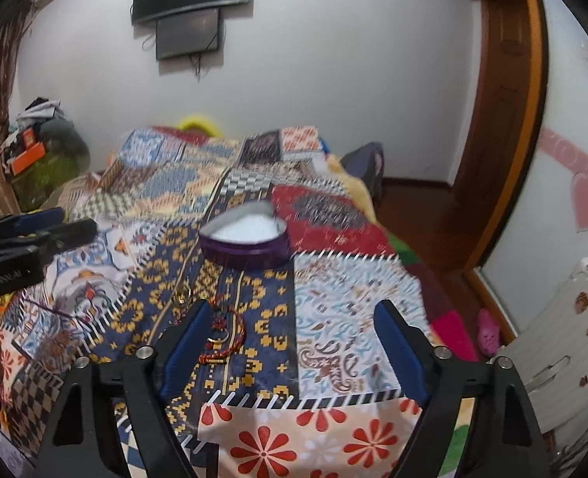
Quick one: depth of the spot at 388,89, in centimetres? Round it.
roughly 130 centimetres

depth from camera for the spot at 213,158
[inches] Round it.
roughly 25 inches

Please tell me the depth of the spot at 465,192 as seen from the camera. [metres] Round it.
roughly 1.62 metres

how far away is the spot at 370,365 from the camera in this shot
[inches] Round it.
roughly 6 inches

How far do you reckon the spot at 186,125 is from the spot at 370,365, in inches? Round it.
roughly 63 inches

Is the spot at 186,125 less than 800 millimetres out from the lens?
no

